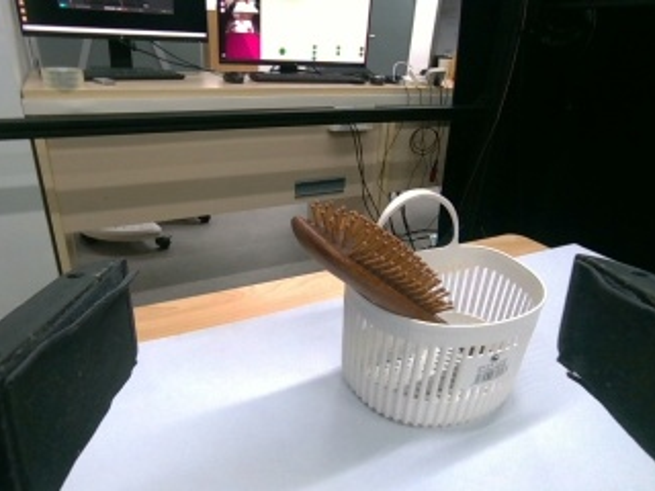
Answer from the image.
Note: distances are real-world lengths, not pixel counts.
Straight-line distance, the point at (408, 299) to the point at (172, 363): 8.8 inches.
From the camera's viewpoint, the farther of the point at (408, 299) and the point at (152, 320) is the point at (152, 320).
The front-to-back separation from the point at (420, 377) back to the point at (68, 43) is 56.7 inches.
